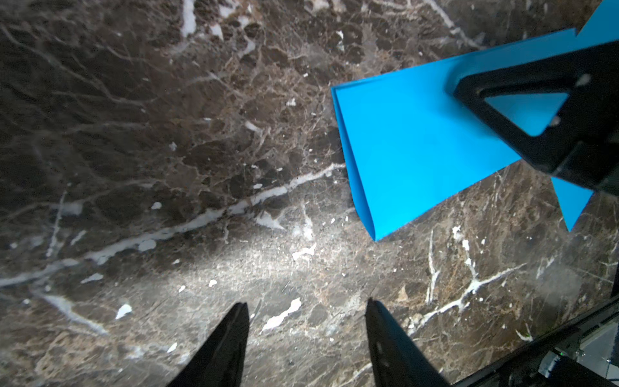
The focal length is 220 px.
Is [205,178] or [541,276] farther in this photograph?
[541,276]

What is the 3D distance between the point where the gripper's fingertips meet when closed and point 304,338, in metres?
0.09

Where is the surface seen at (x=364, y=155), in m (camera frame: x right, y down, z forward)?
(0.044, -0.023, 0.159)

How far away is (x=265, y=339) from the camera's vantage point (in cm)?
15.1

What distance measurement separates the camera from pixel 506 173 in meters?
0.23

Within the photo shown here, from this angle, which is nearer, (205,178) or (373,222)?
(205,178)

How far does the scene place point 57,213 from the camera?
10.2 centimetres

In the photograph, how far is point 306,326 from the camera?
0.16 metres

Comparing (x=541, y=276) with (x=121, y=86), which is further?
(x=541, y=276)

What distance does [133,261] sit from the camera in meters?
0.12

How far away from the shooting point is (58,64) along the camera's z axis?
0.10 m

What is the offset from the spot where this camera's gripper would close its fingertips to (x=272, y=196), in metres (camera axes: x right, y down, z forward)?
(-0.020, -0.045, 0.044)

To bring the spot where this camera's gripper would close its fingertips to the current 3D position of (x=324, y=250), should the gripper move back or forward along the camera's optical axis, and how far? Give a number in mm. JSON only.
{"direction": "forward", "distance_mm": 63}

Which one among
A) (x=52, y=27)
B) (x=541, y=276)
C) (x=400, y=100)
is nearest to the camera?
(x=52, y=27)

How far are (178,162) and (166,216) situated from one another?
0.03m

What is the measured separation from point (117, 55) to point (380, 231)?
0.19m

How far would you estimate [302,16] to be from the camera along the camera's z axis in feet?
0.43

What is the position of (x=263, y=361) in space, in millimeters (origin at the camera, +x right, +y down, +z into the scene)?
(-28, 114, 152)

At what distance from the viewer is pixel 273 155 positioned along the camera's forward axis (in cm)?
13.6

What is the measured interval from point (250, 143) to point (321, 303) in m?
0.12

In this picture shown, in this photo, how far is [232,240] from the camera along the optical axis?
13.3 centimetres

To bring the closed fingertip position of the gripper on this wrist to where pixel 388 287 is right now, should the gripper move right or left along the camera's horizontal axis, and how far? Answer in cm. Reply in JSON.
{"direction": "right", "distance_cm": 7.4}

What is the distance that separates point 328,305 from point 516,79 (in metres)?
0.18

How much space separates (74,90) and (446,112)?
238 millimetres

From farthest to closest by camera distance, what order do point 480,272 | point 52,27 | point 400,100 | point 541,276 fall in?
point 541,276 > point 480,272 > point 400,100 > point 52,27

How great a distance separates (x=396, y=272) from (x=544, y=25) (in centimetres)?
27.9

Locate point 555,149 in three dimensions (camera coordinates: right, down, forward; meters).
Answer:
(0.131, -0.019, 0.113)
